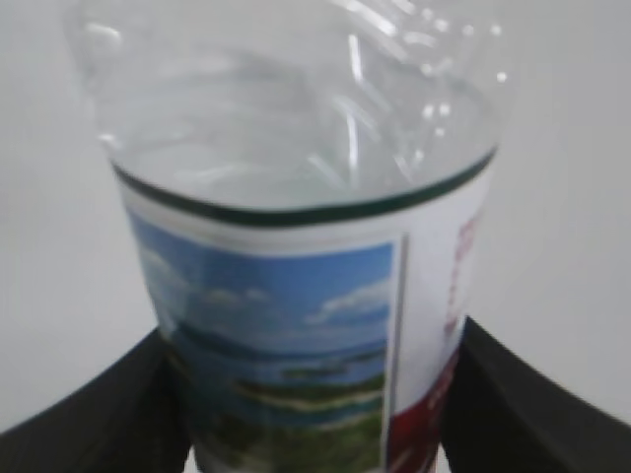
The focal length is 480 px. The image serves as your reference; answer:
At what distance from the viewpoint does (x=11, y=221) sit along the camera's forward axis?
290 mm

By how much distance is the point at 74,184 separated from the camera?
0.328 m

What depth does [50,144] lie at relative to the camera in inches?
12.91

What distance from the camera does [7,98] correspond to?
1.006ft

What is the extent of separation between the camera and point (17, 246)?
0.953ft

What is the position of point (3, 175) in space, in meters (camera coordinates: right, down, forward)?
(-0.188, -0.026, 0.292)

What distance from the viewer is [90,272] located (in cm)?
31.8

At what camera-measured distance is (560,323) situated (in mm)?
318

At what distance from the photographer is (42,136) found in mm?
324

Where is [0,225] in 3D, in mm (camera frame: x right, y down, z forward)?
(-185, 4, 284)

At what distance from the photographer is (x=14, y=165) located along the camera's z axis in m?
0.301
